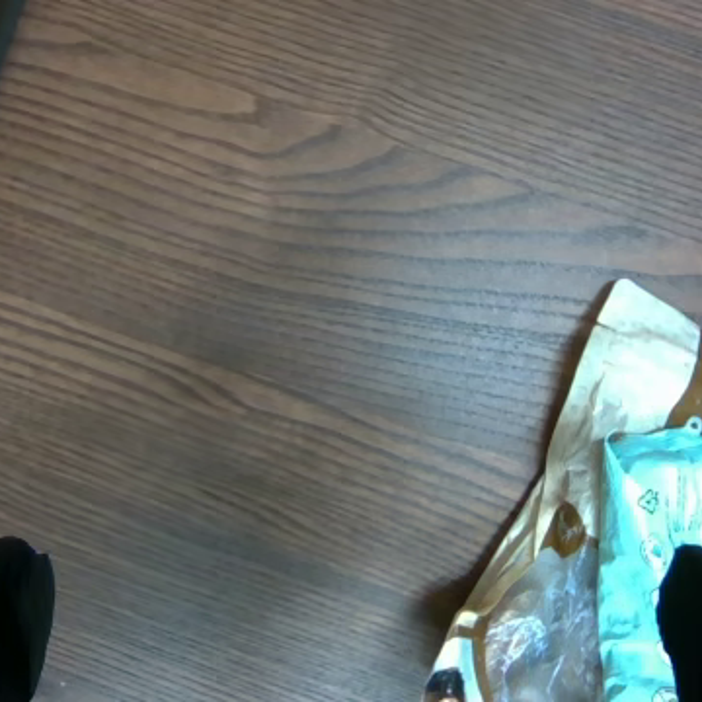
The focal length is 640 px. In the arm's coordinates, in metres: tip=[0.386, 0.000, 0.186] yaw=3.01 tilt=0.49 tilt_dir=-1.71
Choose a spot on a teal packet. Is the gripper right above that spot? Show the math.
Teal packet: at (689, 486)
Where the gripper would land: (339, 441)
Error right in the picture ≈ 0.133 m
Error up in the picture ≈ -0.011 m
Picture right, in the arm's axes = (cos(yaw), sin(yaw)) = (cos(3.01), sin(3.01)) = (-0.991, 0.131)
Picture up, in the arm's axes = (-sin(yaw), cos(yaw)) = (-0.131, -0.991)
Move = error right × picture right + error up × picture up = 0.133 × (-0.991, 0.131) + (-0.011) × (-0.131, -0.991) = (-0.130, 0.028) m
New position = tip + move = (0.386, 0.000) + (-0.130, 0.028) = (0.256, 0.028) m
Distance to move = √((-0.130)² + 0.028²) = 0.133 m
Lined up (within 0.02 m)? 0.133 ≥ 0.02, so no
